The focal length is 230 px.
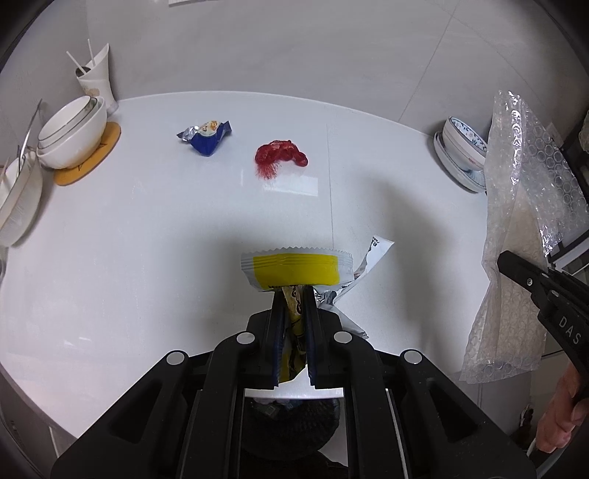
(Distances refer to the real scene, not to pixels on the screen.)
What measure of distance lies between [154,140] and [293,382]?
0.433 meters

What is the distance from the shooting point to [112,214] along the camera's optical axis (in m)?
0.251

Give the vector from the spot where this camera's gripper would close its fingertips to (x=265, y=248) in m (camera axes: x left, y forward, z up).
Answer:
(0.032, 0.136, 0.028)

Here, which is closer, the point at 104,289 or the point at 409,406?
the point at 409,406

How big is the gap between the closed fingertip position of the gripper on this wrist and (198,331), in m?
0.141

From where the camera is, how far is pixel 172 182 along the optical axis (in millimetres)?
289

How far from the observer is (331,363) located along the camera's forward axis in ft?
0.210

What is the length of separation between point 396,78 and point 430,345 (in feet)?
1.675

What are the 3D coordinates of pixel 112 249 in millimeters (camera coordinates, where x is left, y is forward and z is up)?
(239, 230, -9)

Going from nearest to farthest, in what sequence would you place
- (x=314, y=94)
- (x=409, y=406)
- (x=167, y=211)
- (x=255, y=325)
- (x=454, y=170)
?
(x=409, y=406)
(x=255, y=325)
(x=167, y=211)
(x=454, y=170)
(x=314, y=94)

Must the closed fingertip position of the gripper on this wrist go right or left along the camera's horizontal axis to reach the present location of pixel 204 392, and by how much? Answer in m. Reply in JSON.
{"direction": "left", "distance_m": 0.024}

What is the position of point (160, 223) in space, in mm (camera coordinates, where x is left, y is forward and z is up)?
(171, 259, 24)

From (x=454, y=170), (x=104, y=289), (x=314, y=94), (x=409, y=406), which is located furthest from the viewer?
(x=314, y=94)

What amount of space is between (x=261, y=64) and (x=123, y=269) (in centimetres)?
45.1

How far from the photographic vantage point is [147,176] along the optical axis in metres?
0.288

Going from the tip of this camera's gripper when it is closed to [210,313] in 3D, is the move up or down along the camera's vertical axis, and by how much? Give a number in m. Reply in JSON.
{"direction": "down", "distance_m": 0.041}

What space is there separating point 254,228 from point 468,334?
35.8 centimetres

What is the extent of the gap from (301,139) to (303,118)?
0.076 metres

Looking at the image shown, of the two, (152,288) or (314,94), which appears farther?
(314,94)

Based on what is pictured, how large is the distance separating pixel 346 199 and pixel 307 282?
247 mm

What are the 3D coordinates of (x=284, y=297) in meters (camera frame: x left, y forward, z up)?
(0.004, 0.096, -0.024)

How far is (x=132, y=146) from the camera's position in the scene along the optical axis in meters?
0.313

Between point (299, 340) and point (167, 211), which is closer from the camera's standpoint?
point (299, 340)

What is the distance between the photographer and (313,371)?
2.43 inches

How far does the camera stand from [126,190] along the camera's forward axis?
27.2cm

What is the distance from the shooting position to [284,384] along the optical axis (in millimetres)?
202

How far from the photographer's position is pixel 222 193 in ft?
0.961
